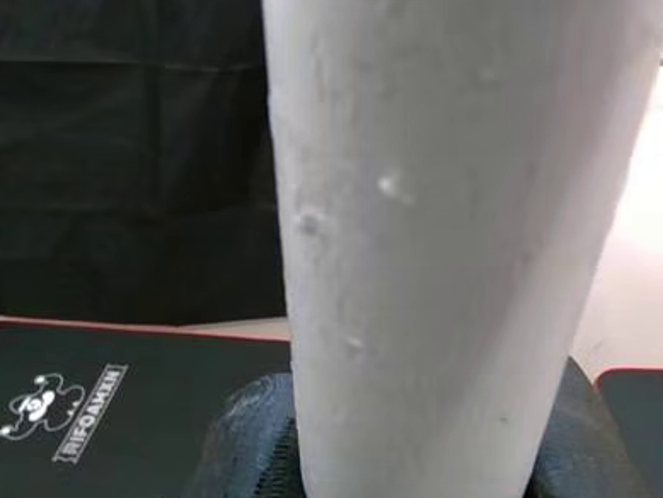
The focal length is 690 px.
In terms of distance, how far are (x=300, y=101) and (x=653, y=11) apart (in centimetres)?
2.6

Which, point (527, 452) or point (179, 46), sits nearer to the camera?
point (527, 452)

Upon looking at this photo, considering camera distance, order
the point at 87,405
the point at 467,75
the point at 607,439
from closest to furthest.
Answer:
the point at 467,75 < the point at 607,439 < the point at 87,405

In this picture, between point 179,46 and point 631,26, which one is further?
point 179,46

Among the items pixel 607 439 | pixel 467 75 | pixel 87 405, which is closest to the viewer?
pixel 467 75

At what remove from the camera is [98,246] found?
92.5 centimetres

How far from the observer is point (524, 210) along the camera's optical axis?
2.03 inches

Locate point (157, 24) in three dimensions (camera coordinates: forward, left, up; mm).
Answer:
(755, 192, 248)

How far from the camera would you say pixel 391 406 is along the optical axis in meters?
0.06

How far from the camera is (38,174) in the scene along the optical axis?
872 millimetres

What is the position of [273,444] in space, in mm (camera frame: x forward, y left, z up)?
(71, 6, -20)

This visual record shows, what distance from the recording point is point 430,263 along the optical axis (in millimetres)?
53

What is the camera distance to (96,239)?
92.0 cm

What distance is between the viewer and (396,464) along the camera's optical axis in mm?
61

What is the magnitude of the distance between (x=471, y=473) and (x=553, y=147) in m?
0.03

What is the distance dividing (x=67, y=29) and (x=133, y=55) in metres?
0.08

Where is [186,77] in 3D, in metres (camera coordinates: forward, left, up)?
(0.795, 0.168, 0.199)

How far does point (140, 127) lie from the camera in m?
0.83

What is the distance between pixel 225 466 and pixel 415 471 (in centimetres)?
2.0

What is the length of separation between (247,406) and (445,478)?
2.5 cm

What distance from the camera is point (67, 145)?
0.85 m

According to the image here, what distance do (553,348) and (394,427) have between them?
0.052 ft

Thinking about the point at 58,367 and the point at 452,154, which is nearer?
the point at 452,154
